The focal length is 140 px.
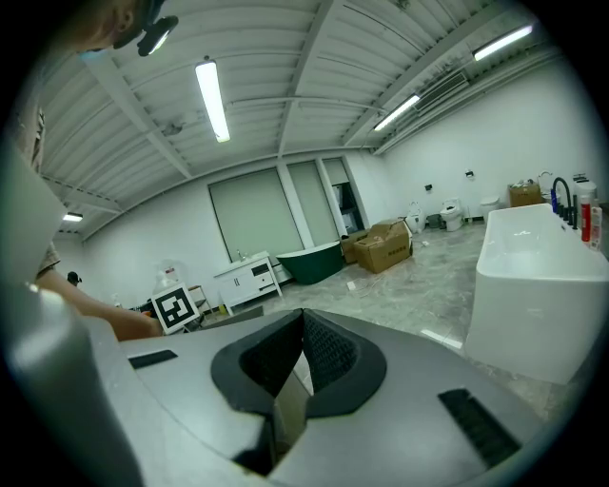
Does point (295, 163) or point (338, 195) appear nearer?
point (295, 163)

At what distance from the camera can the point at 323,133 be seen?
2799 mm

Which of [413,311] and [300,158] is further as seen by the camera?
[300,158]

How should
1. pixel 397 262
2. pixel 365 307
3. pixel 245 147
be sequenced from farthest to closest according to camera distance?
1. pixel 245 147
2. pixel 397 262
3. pixel 365 307

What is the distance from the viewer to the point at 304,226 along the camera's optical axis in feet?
10.234

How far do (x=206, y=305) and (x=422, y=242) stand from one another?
4307 millimetres

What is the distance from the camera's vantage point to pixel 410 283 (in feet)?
4.681

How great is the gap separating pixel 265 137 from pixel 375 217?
322.3cm

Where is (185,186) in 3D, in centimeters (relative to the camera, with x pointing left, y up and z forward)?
(250.0, 114.8, 241.6)

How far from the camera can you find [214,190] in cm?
268.6

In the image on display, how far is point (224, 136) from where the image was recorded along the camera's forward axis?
1.563 m

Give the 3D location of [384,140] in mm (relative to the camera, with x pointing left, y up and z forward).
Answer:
(-2434, 3046, 3473)

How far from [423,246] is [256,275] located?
3040 millimetres

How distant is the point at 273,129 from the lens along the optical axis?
2234 mm

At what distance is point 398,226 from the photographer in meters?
2.015

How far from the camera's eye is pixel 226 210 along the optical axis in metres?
2.758

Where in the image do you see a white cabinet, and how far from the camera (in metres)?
(249, 278), 2.281 metres

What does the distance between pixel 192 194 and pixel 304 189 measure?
2.444 m
